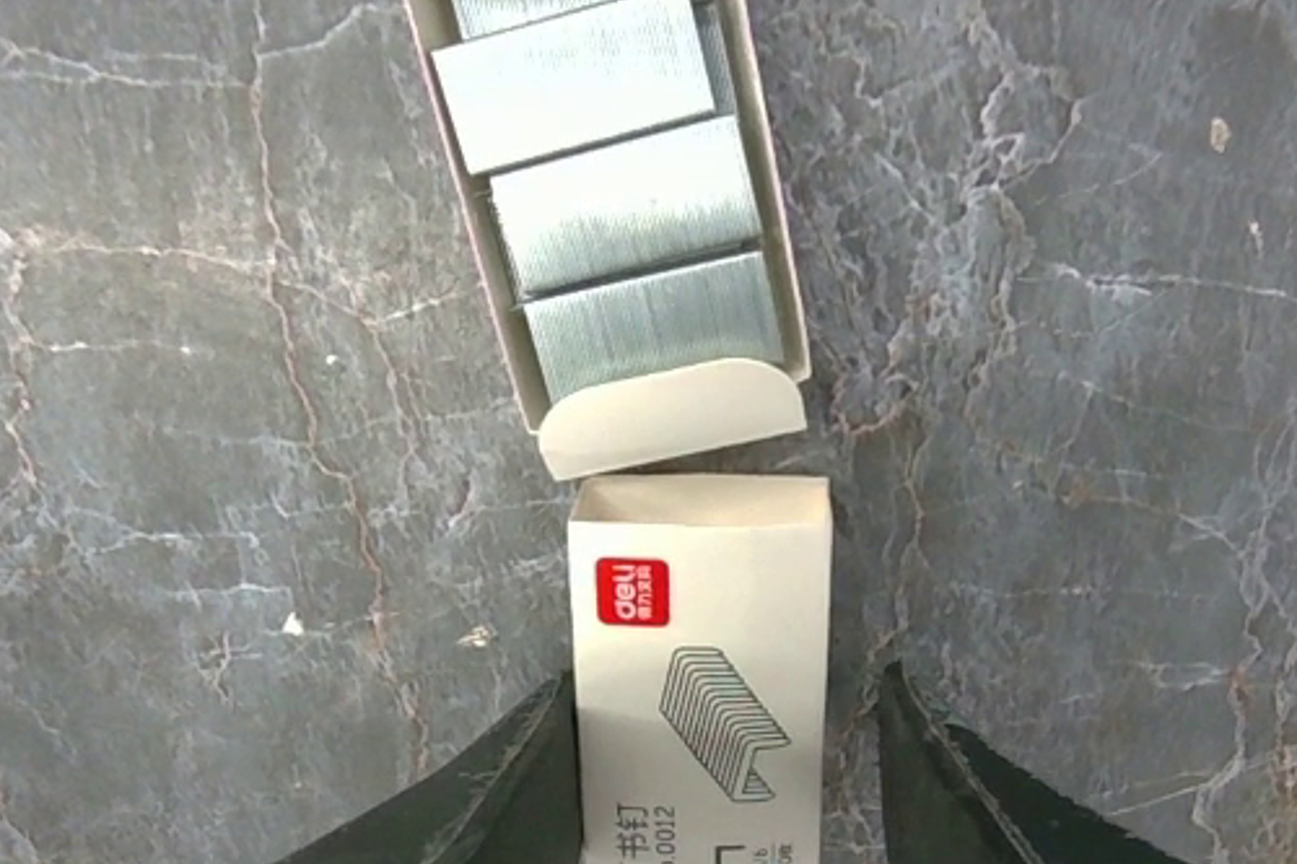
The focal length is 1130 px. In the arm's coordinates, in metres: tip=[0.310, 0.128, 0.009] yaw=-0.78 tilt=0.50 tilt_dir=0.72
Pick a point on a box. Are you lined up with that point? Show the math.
Box: at (696, 546)
Going straight down, the gripper lands at: (729, 695)
Gap right in the image ≈ -0.004 m
Gap up in the image ≈ 0.027 m
Image right, in the arm's axes = (cos(yaw), sin(yaw)) = (cos(-0.78), sin(-0.78)) = (0.711, -0.703)
Image up, in the arm's axes = (-sin(yaw), cos(yaw)) = (0.703, 0.711)
Move = gap right · image right + gap up · image up = -0.004 · (0.711, -0.703) + 0.027 · (0.703, 0.711) = (0.016, 0.022) m
New position = tip + move = (0.310, 0.128) + (0.016, 0.022) = (0.326, 0.150) m
Length of the move = √(0.016² + 0.022²) = 0.027 m
Lined up (within 0.02 m)? 0.027 ≥ 0.02, so no
